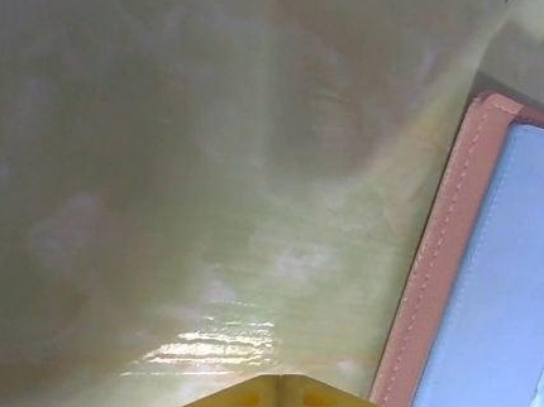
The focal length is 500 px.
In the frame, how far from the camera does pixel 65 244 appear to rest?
8.7 centimetres

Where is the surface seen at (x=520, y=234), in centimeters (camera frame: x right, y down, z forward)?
(6.8, 0.8, 13.4)

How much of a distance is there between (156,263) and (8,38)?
0.149 feet

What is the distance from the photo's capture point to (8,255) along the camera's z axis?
0.272ft

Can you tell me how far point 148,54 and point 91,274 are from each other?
0.041 meters

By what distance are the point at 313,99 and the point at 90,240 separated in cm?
5.2

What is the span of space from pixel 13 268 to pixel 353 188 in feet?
0.234

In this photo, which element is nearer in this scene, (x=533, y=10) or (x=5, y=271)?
(x=5, y=271)

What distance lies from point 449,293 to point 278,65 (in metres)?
0.076

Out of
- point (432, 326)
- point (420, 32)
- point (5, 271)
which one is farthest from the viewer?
point (432, 326)

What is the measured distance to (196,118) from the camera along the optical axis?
0.092 m

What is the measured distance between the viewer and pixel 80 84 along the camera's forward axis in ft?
0.266

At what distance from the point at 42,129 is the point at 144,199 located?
0.83 inches

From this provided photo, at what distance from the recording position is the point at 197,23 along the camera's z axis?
87mm

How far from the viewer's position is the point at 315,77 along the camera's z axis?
0.333 ft

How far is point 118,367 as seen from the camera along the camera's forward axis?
98mm

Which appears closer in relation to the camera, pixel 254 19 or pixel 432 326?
pixel 254 19

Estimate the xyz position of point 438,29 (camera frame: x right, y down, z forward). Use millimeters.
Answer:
(38, -40, 113)

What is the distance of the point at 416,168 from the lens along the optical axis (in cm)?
12.2

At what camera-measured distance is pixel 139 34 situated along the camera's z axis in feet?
0.273

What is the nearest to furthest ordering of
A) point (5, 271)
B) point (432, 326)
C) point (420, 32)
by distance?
point (5, 271)
point (420, 32)
point (432, 326)

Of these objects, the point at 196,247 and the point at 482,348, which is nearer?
the point at 196,247

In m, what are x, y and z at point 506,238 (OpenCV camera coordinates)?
(0.063, 0.009, 0.132)
